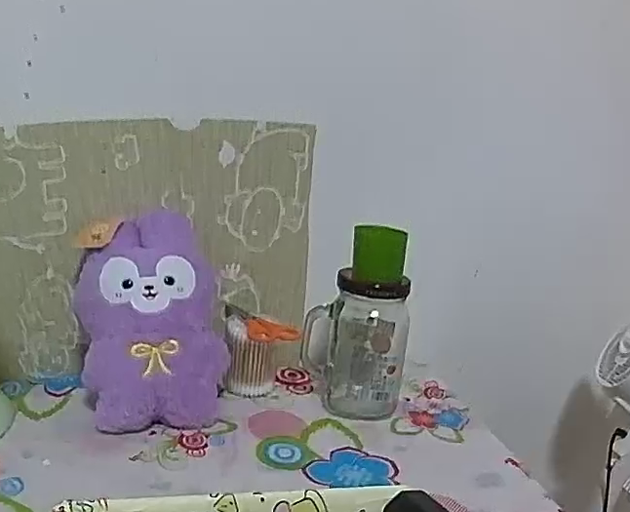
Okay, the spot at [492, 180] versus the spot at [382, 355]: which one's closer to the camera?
The spot at [382, 355]
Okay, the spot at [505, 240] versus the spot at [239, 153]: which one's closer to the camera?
The spot at [239, 153]
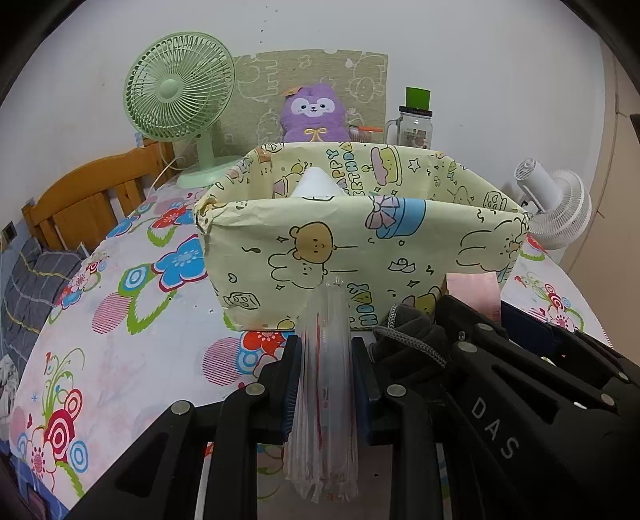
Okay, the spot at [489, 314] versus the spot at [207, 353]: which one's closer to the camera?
The spot at [489, 314]
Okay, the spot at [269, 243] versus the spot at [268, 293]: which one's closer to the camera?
The spot at [269, 243]
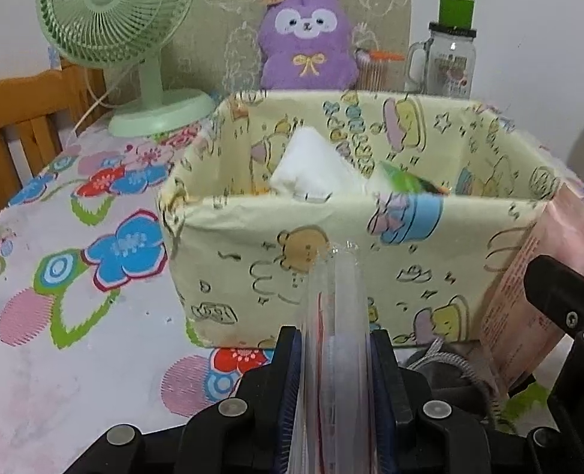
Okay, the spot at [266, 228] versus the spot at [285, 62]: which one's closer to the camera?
The spot at [266, 228]
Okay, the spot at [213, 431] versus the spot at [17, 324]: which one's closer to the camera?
The spot at [213, 431]
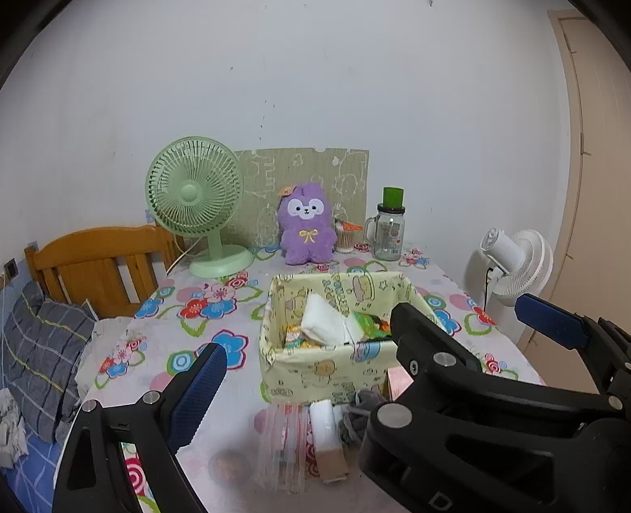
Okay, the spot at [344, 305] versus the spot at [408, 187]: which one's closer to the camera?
The spot at [344, 305]
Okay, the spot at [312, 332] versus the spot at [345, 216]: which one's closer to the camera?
The spot at [312, 332]
